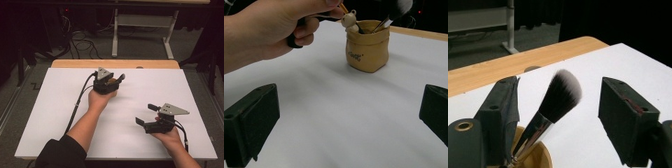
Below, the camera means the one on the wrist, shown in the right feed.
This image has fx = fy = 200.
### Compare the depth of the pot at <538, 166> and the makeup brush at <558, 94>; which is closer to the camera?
The makeup brush is closer to the camera.

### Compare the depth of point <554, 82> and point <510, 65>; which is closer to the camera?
Point <554, 82> is closer to the camera.

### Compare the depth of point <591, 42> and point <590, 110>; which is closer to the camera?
Point <590, 110> is closer to the camera.

